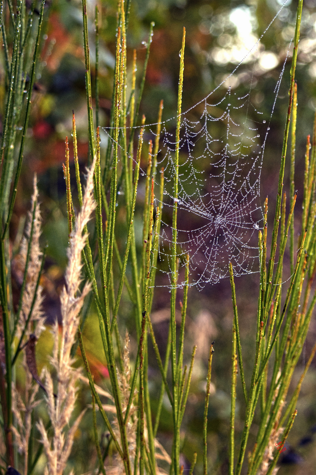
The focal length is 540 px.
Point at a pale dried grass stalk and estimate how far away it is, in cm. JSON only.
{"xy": [32, 272], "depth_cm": 54.3}
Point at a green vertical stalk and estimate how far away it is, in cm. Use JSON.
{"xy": [292, 175], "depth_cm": 51.7}
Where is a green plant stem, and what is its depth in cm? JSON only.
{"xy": [238, 332], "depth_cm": 43.1}
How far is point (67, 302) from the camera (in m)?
0.407
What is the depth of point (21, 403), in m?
0.542
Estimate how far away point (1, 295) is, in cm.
47.1
